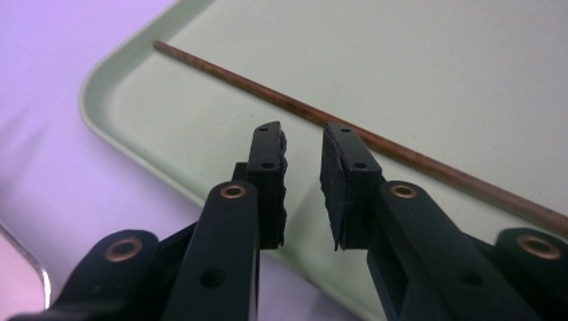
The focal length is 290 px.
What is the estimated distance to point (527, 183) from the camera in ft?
0.423

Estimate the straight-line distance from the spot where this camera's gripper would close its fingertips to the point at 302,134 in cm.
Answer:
3.8

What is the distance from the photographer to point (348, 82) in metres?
0.159

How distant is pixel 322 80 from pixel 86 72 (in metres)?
0.138

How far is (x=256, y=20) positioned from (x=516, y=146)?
16.0 cm

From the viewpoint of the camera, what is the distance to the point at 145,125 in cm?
14.9

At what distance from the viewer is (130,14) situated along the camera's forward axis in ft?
0.638

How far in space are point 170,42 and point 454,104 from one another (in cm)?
16.6

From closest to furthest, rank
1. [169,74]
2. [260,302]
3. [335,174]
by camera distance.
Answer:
[335,174], [260,302], [169,74]

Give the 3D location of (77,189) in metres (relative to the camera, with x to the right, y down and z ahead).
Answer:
(-0.097, 0.013, 0.135)

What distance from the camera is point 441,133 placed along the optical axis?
14.3 cm

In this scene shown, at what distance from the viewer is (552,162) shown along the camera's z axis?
133 mm

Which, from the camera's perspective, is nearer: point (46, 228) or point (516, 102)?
point (46, 228)

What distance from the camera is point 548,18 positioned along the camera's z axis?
0.178m

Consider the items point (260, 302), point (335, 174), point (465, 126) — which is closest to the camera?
point (335, 174)

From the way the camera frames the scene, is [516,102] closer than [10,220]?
No

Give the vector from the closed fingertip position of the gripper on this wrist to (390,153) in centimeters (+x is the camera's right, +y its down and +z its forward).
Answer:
(4.6, 0.1, 3.0)

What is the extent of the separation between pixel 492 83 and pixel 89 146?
0.704 ft

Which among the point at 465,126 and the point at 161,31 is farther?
the point at 161,31

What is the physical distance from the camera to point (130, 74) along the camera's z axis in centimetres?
16.4

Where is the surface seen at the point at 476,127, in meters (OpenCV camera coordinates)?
(0.095, -0.016, 0.143)

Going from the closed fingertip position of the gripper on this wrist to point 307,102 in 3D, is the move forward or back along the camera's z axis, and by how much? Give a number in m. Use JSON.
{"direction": "forward", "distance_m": 0.046}

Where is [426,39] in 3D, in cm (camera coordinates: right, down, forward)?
(8.6, -7.3, 17.3)

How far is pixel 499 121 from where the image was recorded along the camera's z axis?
0.475ft

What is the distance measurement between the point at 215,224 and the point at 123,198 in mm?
92

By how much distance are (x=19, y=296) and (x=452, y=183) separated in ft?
0.604

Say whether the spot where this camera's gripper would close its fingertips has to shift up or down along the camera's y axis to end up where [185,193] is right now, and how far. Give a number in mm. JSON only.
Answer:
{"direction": "down", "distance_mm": 18}
